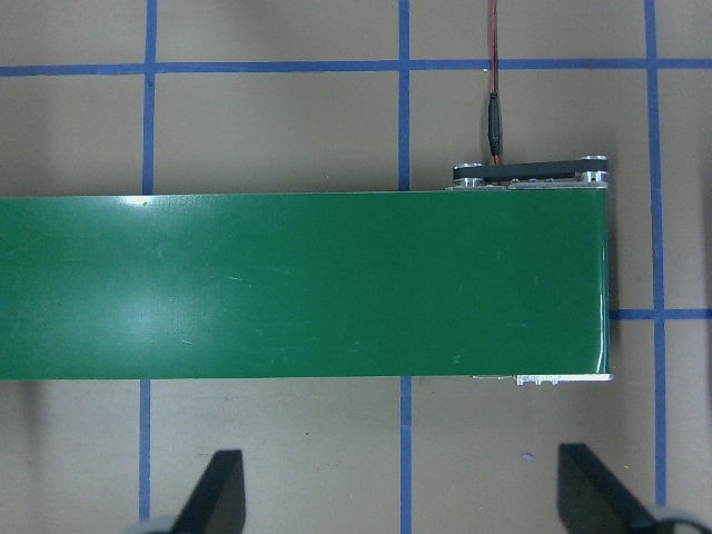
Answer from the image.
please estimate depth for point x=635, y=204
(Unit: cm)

48

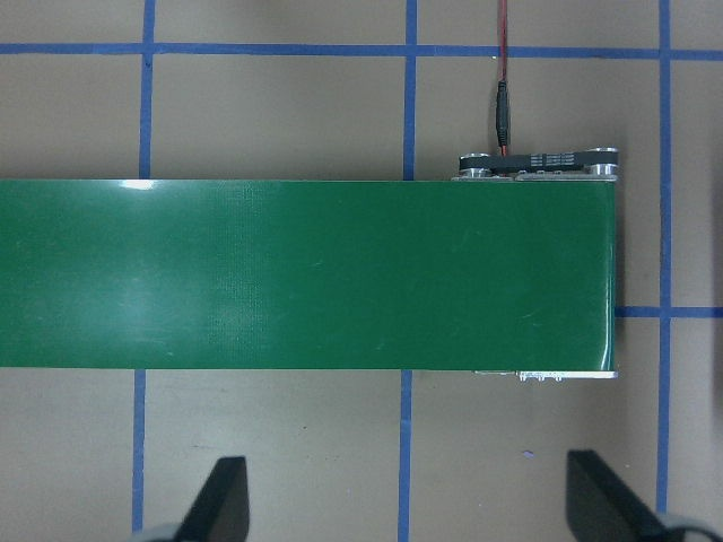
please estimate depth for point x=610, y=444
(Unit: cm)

48

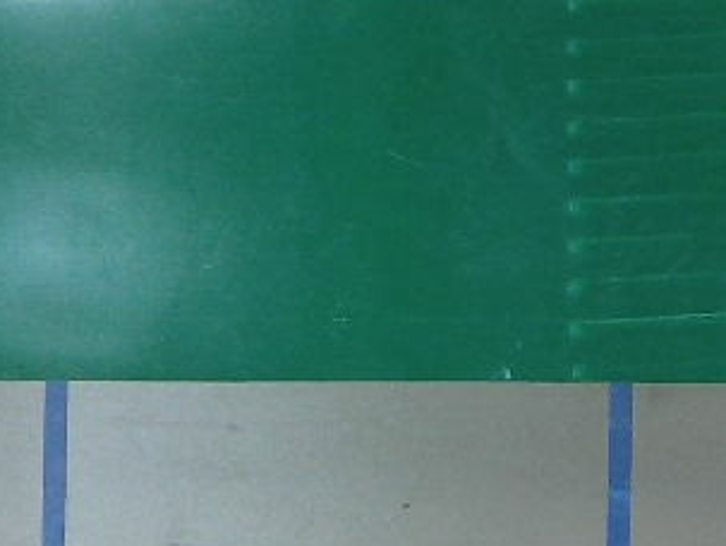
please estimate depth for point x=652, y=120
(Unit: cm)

40

